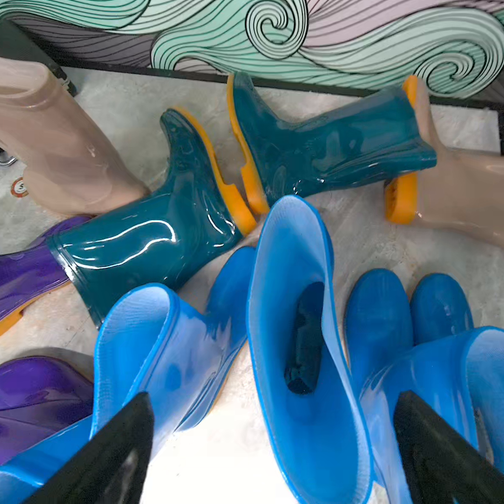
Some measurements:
> Using a depth slice that isolates whichever of the beige boot at pixel [4, 97] and the bright blue boot at pixel [166, 350] is nearer, would the slice contain the bright blue boot at pixel [166, 350]?
Yes
> Suppose one were moved onto the camera's line of sight to the other, both keeping their distances. Which of the bright blue boot at pixel [166, 350] or the beige boot at pixel [4, 97] would be blocked?
The beige boot
> Split the photo with one vertical cut so the beige boot at pixel [4, 97] and the bright blue boot at pixel [166, 350] land in different parts: is the bright blue boot at pixel [166, 350] in the right or left part?
Right
> In normalised coordinates running from -1 at the left edge to +1 at the right edge, is the bright blue boot at pixel [166, 350]'s horizontal coordinate positive or negative?
Negative
> If a banner gradually covered the image from the top down, which of the bright blue boot at pixel [166, 350] or the beige boot at pixel [4, 97] would be hidden first?
The beige boot
